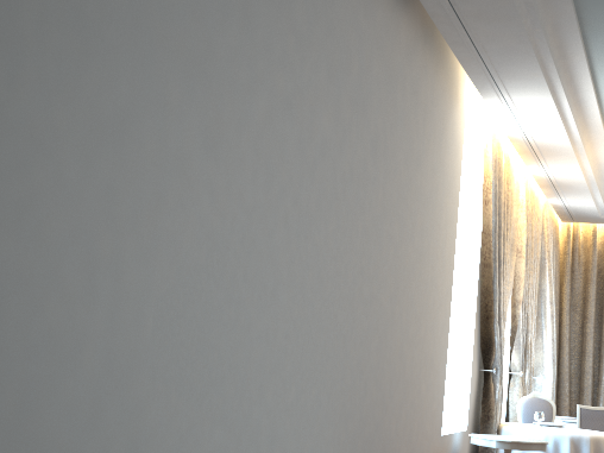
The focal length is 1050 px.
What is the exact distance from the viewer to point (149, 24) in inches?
171

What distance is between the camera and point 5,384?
3522 mm

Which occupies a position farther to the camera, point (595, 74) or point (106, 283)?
point (595, 74)

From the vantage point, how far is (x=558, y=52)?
29.9 feet

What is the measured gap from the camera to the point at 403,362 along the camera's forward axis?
8.63 meters

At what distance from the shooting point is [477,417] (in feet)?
39.6

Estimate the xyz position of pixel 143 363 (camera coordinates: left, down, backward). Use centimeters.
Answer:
(66, 57, -441)

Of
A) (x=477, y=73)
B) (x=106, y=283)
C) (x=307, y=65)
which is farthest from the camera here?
(x=477, y=73)

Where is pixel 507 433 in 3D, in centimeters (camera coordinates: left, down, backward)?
(-231, 233, -1175)

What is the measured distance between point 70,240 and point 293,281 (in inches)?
92.8

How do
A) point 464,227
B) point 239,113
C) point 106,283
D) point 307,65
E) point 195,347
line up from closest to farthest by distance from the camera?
point 106,283 < point 195,347 < point 239,113 < point 307,65 < point 464,227

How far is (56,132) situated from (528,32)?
534 cm

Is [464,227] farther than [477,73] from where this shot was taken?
Yes

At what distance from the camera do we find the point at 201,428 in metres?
4.98

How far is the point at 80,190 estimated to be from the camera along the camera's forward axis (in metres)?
3.90

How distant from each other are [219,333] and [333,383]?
1.91m

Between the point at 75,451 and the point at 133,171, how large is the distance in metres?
1.12

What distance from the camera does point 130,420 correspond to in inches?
170

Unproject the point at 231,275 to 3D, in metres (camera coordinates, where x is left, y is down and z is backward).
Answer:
(0.35, 0.24, -5.23)

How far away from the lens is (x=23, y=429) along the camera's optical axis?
11.9 feet

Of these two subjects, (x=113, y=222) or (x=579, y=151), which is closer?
(x=113, y=222)

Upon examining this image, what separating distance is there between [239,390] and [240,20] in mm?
1856

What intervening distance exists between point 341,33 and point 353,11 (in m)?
0.29
